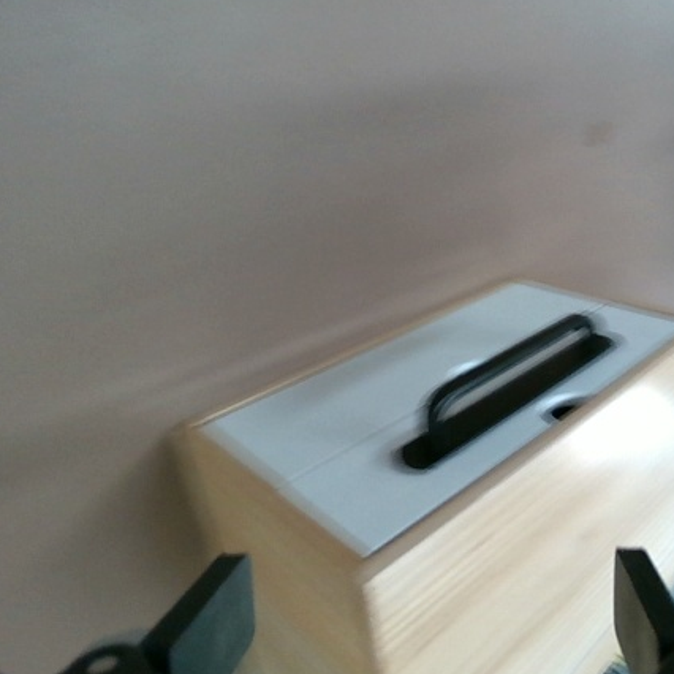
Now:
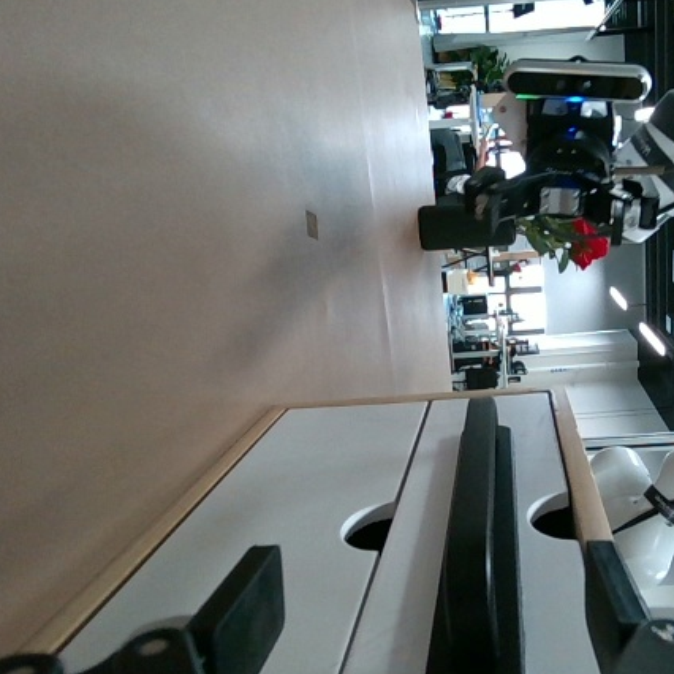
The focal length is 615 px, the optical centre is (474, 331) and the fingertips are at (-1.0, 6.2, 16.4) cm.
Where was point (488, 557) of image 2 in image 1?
[463, 401]
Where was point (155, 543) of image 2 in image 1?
[376, 343]
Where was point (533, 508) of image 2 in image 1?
[560, 398]
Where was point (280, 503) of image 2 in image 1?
[444, 343]
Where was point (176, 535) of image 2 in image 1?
[389, 343]
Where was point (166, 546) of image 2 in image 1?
[380, 347]
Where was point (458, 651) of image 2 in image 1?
[420, 437]
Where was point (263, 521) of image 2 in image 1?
[428, 349]
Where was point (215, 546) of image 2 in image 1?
[398, 354]
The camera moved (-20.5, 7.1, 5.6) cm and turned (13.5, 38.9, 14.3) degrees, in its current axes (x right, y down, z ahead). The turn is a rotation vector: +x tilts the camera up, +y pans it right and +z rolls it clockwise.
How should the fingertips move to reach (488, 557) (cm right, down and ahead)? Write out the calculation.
In image 1: (463, 401)
Lens distortion: small
Corrected for the turn = (463, 401) rotated by (-13.5, -38.9, -14.3) degrees = (-5, 673)
Disparity in x = -5 − 488 = -493 px
Pixels from centre = -5 − 474 = -479 px
Depth = (focal length × move right − pixels from centre × move ahead) / disparity = (615 × (-20.5) − (-479) × 5.6) / (-493) = (-12607.5 − (-2682.4)) / (-493) = -9925.1 / (-493) = 20.1 cm
Right of the camera = (x − centre x) × depth / focal length = (488 − 474) × 20.1 / 615 = 0.5 cm
Down from the camera = (y − centre y) × depth / focal length = (557 − 331) × 20.1 / 615 = 7.4 cm
From the fingertips = (right, down, depth) − fingertips = (0.5, 7.4, 20.1) − (-1.0, 6.2, 16.4) = (1.5, 1.2, 3.7) cm
Between the fingers? no
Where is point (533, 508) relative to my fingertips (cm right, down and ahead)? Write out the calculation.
In image 1: (560, 398)
Lens distortion: small
Corrected for the turn = (560, 398) rotated by (-13.5, -38.9, -14.3) degrees = (141, 610)
Disparity in x = 141 − 533 = -392 px
Pixels from centre = 141 − 474 = -333 px
Depth = (focal length × move right − pixels from centre × move ahead) / disparity = (615 × (-20.5) − (-333) × 5.6) / (-392) = (-12607.5 − (-1864.8)) / (-392) = -10742.7 / (-392) = 27.4 cm
Right of the camera = (x − centre x) × depth / focal length = (533 − 474) × 27.4 / 615 = 2.6 cm
Down from the camera = (y − centre y) × depth / focal length = (508 − 331) × 27.4 / 615 = 7.9 cm
From the fingertips = (right, down, depth) − fingertips = (2.6, 7.9, 27.4) − (-1.0, 6.2, 16.4) = (3.6, 1.7, 11.0) cm
Between the fingers? no
